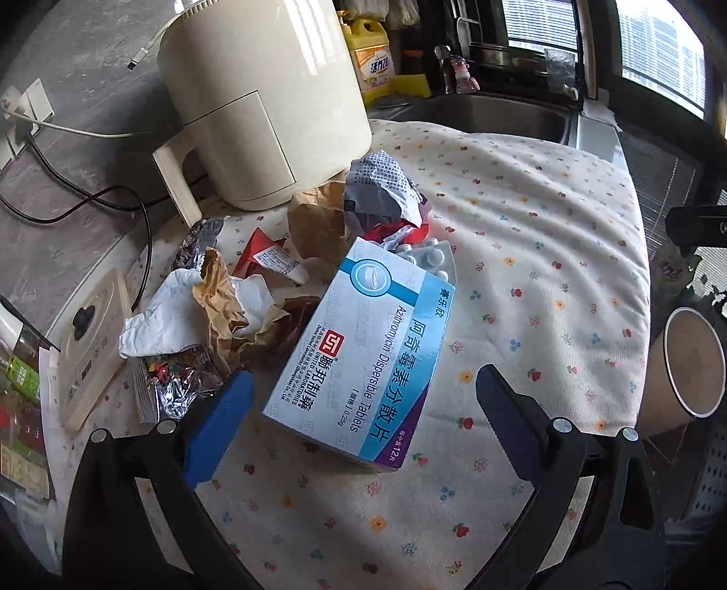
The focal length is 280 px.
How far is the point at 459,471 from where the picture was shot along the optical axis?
4.30 inches

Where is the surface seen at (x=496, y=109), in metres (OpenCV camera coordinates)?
(0.305, -0.424, 0.483)

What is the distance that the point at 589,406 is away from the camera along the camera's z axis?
0.343 feet

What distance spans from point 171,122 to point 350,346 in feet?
1.513

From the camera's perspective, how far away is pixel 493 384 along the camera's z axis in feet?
0.302

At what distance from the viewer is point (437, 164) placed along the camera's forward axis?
0.281 m

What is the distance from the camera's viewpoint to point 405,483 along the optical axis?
11.1 centimetres

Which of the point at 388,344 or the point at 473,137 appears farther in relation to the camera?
the point at 473,137

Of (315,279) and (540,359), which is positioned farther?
(315,279)

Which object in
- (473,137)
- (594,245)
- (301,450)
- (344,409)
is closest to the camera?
(344,409)

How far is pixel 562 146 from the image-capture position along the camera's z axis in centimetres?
25.3

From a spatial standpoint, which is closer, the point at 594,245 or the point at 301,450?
the point at 301,450

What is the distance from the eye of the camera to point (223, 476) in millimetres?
128

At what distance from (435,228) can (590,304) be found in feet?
0.432

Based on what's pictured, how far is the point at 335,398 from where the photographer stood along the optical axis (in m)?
0.110

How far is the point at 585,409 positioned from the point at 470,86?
551 mm

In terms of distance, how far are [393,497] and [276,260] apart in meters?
0.177

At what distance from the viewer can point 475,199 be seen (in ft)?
0.754

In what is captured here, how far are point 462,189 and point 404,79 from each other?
0.470m

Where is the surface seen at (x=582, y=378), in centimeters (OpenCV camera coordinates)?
(12.2, 4.7, 11.5)

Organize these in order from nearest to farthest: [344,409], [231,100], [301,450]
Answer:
[344,409], [301,450], [231,100]

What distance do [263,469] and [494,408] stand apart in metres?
0.126

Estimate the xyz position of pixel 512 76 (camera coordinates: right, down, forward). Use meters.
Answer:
(0.342, -0.496, 0.422)
